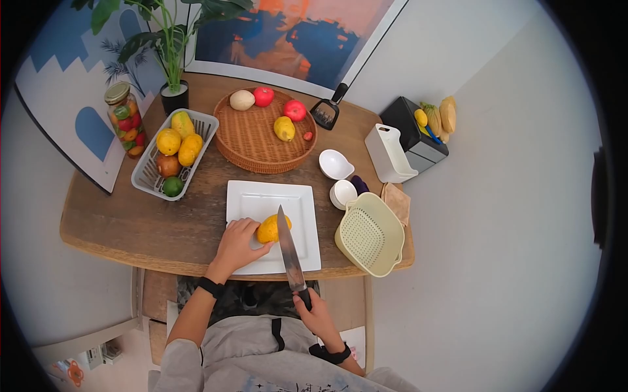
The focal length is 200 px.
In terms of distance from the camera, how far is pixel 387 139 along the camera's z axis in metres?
0.81

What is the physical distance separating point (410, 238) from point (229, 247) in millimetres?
647

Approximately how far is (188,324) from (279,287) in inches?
14.22

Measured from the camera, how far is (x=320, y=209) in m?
0.59

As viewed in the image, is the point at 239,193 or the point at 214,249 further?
the point at 239,193

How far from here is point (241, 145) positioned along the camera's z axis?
57.2cm

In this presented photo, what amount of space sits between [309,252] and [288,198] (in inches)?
6.18

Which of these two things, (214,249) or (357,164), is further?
(357,164)

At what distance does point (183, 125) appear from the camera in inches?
17.41

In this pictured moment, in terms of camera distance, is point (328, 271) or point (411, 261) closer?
point (328, 271)

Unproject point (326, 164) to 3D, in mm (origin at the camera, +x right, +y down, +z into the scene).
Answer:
(85, -106, 619)

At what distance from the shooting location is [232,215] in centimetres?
47.4

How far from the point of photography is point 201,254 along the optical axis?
42.8 cm

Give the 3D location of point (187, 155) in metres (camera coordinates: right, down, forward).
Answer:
(-0.267, -0.101, 0.419)

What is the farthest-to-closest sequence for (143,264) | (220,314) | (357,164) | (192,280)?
1. (357,164)
2. (192,280)
3. (220,314)
4. (143,264)

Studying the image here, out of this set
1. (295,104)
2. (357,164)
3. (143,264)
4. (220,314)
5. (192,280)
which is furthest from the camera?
(357,164)

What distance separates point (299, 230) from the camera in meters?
0.53

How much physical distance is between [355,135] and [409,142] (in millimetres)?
274

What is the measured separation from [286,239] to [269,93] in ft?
1.61

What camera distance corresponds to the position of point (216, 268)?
1.232 ft

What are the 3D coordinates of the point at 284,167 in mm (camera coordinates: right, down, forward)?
(-44, -88, 570)

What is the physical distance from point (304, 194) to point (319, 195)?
0.06 m

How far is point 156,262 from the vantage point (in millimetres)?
377
